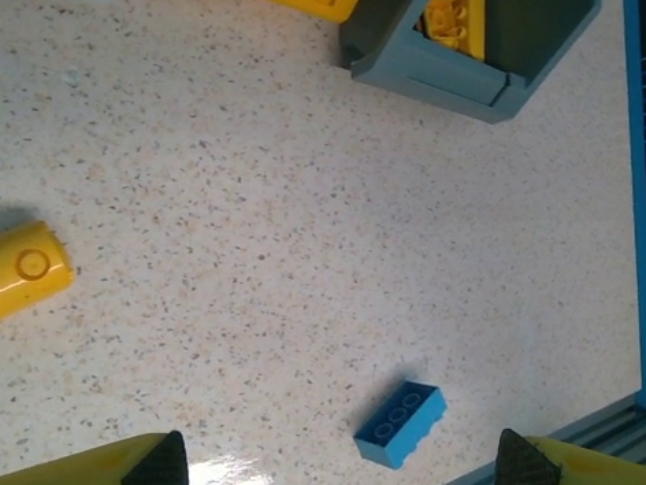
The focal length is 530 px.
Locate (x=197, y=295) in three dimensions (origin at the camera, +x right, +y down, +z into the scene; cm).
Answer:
(-7.0, 3.0, 29.9)

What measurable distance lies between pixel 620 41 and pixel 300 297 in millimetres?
572

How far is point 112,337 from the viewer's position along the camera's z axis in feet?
0.885

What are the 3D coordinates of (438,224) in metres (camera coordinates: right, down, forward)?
(0.093, -0.014, 0.428)

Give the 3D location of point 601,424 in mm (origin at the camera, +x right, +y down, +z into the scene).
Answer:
(325, 211, 600)

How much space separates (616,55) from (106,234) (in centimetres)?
64.1

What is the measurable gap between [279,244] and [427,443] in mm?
202

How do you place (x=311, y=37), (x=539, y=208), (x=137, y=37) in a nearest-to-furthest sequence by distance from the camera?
1. (x=137, y=37)
2. (x=311, y=37)
3. (x=539, y=208)

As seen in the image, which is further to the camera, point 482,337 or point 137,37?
point 482,337

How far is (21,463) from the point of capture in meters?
0.241

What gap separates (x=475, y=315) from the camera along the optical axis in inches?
17.73

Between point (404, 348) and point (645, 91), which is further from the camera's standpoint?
point (645, 91)

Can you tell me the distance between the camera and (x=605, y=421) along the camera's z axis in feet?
1.997

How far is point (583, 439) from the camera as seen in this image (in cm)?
57.8

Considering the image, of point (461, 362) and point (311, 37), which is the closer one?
point (311, 37)

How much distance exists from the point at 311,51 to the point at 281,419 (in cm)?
23.9

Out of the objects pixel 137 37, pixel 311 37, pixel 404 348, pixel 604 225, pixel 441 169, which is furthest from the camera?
pixel 604 225

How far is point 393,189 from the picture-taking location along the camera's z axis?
398 mm

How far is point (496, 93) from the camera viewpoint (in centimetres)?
39.5

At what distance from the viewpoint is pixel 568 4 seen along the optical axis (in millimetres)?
376

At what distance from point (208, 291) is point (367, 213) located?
0.438ft

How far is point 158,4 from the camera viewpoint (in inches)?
11.64

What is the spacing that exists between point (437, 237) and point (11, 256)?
30.1cm
